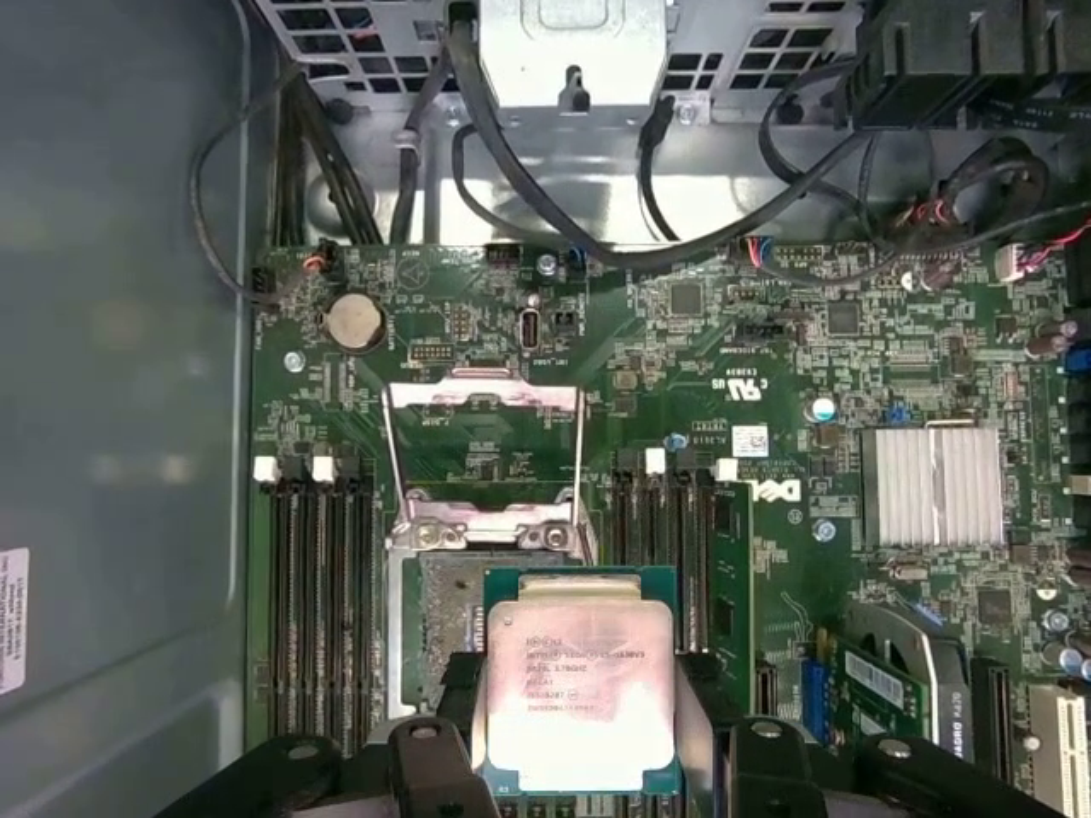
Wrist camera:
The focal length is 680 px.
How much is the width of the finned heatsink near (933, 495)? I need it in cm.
4.6

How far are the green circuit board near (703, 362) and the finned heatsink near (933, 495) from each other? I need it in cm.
9.2

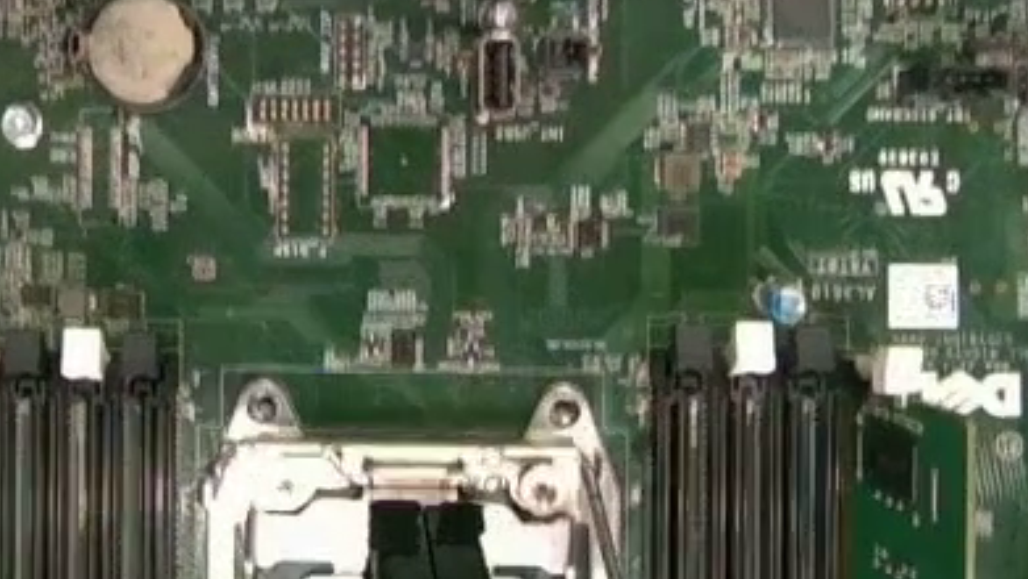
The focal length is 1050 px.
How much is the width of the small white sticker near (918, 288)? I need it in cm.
1.3

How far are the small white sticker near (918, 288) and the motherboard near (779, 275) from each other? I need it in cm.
2.6

